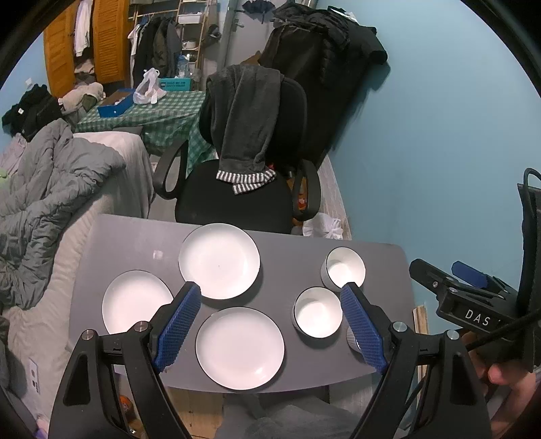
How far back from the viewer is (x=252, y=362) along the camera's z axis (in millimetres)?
329

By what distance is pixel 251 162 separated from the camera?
78.1 centimetres

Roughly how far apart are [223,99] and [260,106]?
13.3cm

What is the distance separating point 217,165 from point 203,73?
70.90 inches

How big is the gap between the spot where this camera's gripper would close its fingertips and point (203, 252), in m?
0.309

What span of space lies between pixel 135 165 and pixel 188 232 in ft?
1.807

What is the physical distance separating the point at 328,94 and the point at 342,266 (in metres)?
0.776

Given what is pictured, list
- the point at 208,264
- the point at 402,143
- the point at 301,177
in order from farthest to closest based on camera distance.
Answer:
1. the point at 301,177
2. the point at 402,143
3. the point at 208,264

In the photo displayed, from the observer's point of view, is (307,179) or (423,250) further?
(307,179)

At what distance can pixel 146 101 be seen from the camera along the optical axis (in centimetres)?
93.4

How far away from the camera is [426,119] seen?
1.307 ft

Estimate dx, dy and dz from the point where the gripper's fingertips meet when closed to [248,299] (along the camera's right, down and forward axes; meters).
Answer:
(-0.042, 0.108, 0.266)

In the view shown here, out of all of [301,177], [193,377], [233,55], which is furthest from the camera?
[233,55]

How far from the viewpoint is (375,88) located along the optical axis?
613 millimetres

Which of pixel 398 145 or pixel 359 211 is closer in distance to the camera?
pixel 398 145

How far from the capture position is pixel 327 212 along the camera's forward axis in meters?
1.042

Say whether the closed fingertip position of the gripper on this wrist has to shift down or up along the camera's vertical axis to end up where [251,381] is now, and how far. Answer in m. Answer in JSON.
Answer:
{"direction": "down", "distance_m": 0.247}

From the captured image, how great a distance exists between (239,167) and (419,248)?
680mm

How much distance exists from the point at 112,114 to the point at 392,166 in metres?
1.543

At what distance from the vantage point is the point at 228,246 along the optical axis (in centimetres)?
43.8

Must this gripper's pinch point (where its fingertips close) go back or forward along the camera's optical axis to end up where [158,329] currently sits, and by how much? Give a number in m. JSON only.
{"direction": "back", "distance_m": 0.062}

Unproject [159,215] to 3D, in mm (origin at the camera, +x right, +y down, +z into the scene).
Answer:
(-575, -63, 979)

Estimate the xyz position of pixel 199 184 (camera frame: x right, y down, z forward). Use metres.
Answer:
(-0.268, -0.167, 0.753)

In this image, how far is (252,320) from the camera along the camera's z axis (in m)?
0.367

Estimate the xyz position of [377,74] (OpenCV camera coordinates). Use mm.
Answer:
(439, -625, 586)

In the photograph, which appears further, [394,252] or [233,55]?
[233,55]

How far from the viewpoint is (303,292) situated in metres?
0.410
